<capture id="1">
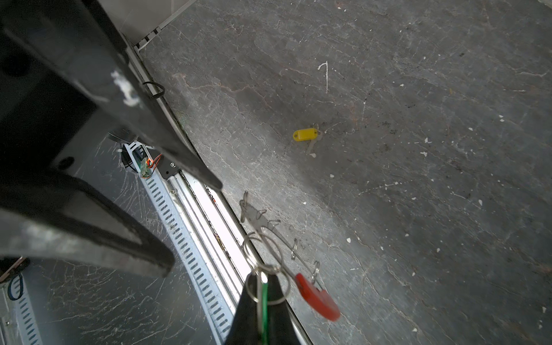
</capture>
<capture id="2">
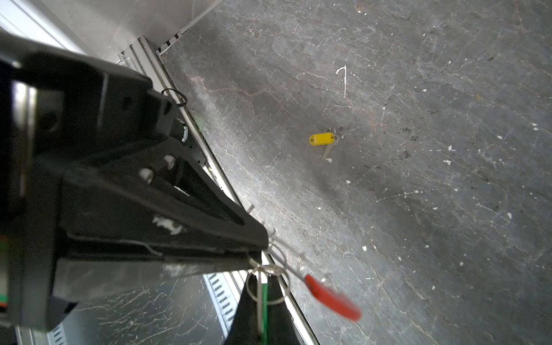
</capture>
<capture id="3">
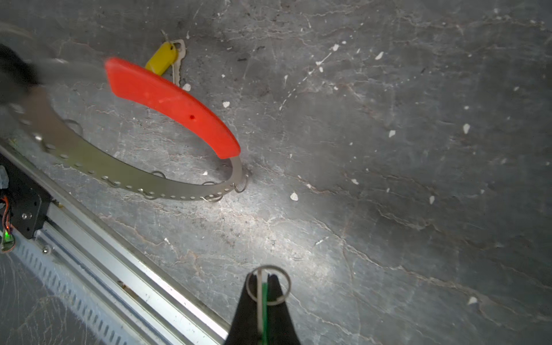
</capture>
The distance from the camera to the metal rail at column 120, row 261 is 24.9 centimeters.
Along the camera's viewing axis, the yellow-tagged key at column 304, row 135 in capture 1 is 39.0 centimeters out.
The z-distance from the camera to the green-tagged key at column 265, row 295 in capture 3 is 7.4 centimeters.
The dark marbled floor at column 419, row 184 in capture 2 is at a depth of 34.2 centimeters.
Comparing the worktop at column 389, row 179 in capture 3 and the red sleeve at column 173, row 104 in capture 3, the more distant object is the worktop.
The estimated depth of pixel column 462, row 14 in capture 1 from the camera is 38.8 centimeters.
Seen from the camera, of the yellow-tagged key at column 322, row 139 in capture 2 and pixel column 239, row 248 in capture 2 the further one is the yellow-tagged key at column 322, row 139 in capture 2.
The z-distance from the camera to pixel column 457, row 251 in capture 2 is 31.4 centimeters.
